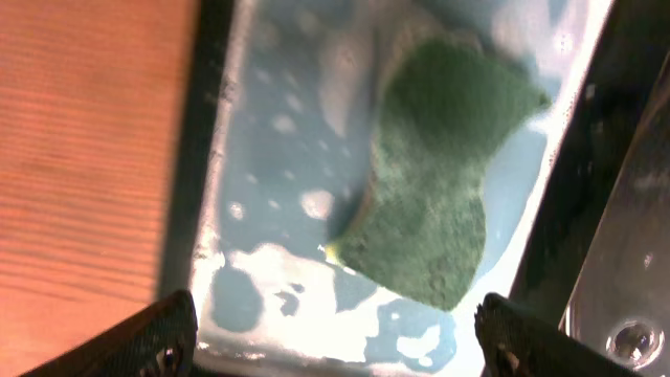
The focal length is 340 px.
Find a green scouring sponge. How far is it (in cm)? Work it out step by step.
Position in the image: (456, 103)
Opposite edges: (385, 286), (483, 56)
Size in pixels = sqrt((483 - 385)^2 + (286 - 56)^2) = 250 px
True size ≈ 10.9 cm
Depth = focal length * true size / size in pixels = 340 * 10.9 / 250 = 14.8 cm
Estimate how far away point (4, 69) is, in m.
0.162
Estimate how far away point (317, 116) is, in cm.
16.8
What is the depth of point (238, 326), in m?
0.190
